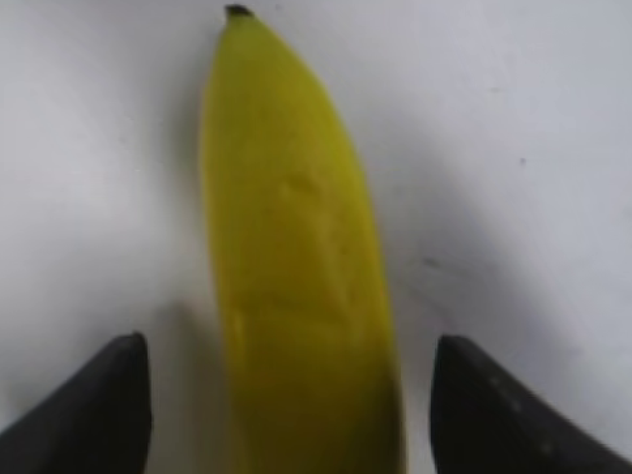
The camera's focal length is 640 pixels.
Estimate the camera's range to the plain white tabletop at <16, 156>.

Close to 13.0 cm.

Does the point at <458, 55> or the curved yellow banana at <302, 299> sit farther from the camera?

The point at <458, 55> lies farther out.

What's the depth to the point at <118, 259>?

I'd estimate 13.7 cm.

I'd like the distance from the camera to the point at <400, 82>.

About 14.4 cm from the camera.

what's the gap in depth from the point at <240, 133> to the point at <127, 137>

About 2.1 cm further away.

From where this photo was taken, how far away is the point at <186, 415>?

The depth is 14.5 cm.

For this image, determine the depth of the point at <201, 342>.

Roughly 14.3 cm.

